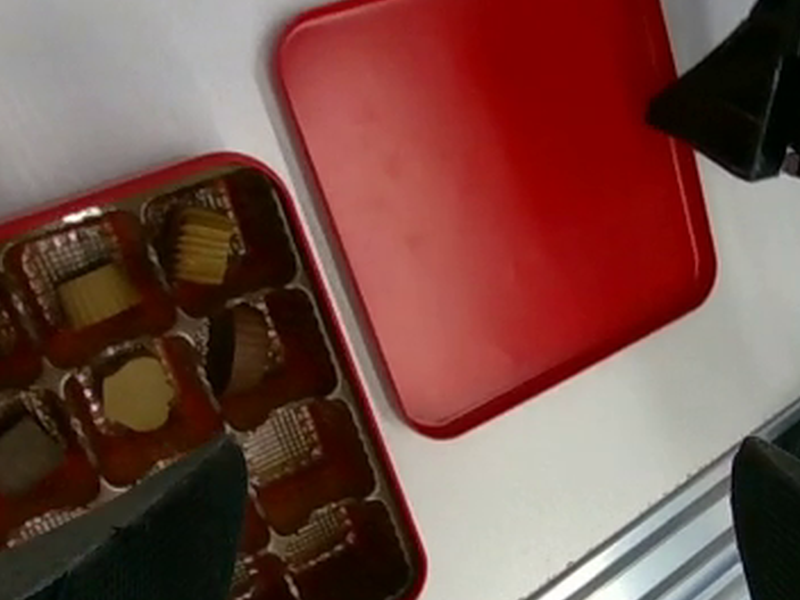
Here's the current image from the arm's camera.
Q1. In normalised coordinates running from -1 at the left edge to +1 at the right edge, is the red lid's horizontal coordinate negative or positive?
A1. positive

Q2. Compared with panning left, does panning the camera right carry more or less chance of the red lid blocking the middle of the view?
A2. more

